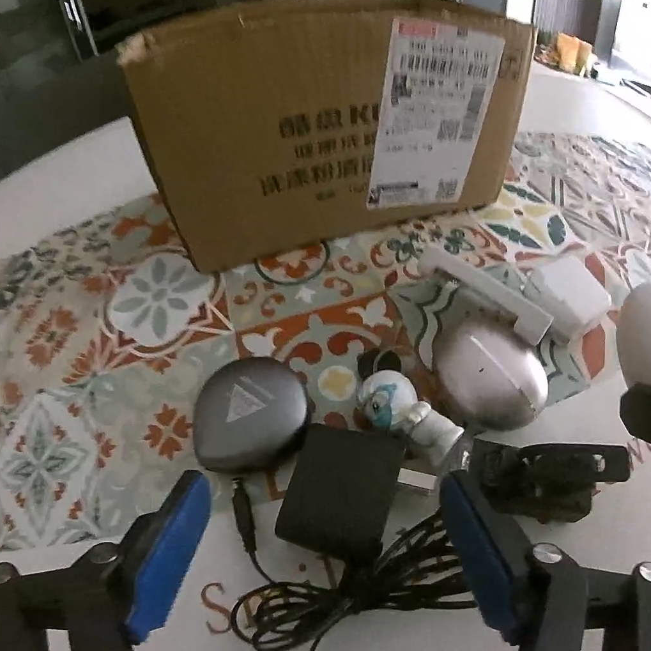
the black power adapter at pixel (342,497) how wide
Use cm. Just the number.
4.1
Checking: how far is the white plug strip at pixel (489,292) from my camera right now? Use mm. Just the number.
178
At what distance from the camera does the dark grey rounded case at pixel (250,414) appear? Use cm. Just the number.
16.8
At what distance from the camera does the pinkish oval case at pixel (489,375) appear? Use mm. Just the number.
168
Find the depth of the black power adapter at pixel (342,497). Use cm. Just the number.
14.6
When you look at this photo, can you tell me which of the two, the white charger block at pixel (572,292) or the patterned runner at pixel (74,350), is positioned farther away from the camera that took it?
patterned runner
